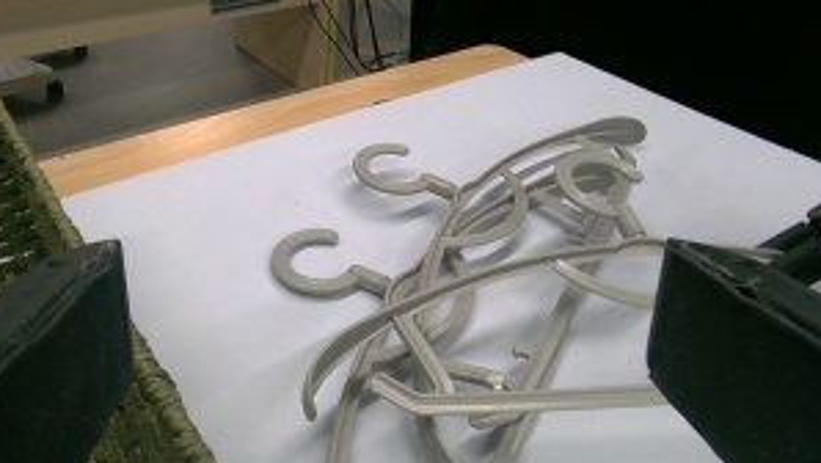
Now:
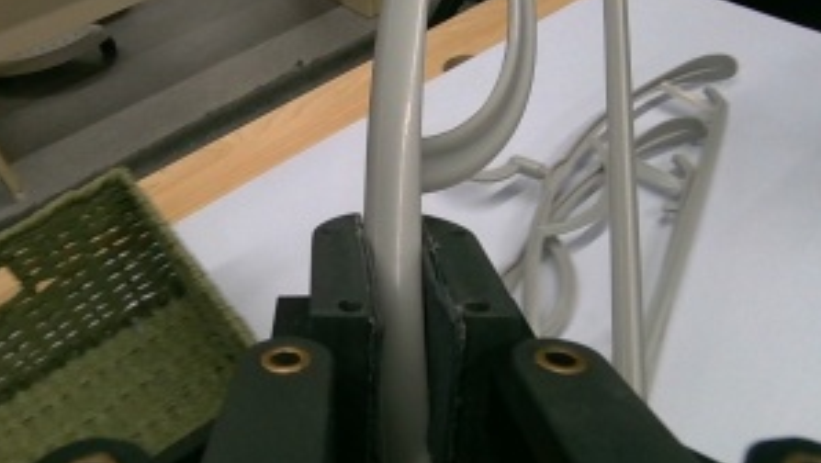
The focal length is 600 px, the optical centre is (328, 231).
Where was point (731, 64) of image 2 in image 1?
[641, 130]
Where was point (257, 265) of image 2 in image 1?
[136, 249]
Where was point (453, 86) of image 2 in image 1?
[379, 119]
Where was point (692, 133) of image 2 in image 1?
[602, 181]
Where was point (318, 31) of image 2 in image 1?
hidden
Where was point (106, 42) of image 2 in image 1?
[53, 84]
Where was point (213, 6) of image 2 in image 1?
[169, 70]
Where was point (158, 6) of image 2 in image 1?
[114, 62]
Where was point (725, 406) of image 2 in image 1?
[618, 430]
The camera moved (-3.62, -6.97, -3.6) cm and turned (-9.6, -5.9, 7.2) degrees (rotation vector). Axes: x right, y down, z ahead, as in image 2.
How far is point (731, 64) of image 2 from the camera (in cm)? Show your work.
Match in image 1: (641, 130)
Lens distortion: small
Without the rotation = (641, 130) rotated by (9.6, 5.9, -7.2) degrees = (719, -36)
Parallax in y = -36 - 64 = -100 px
Pixels from centre = -36 - 231 = -267 px
Depth = (focal length * move down - pixels from centre * move ahead) / parallax = (600 * (-6.97) - (-267) * (-3.6)) / (-100) = (-4182 - 961.2) / (-100) = -5143.2 / (-100) = 51.4 cm
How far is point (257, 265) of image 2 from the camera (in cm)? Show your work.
Match in image 1: (136, 249)
Lens distortion: small
Without the rotation = (136, 249) rotated by (9.6, 5.9, -7.2) degrees = (199, 169)
Parallax in y = 169 - 265 = -96 px
Pixels from centre = 169 - 231 = -62 px
Depth = (focal length * move down - pixels from centre * move ahead) / parallax = (600 * (-6.97) - (-62) * (-3.6)) / (-96) = (-4182 - 223.2) / (-96) = -4405.2 / (-96) = 45.9 cm
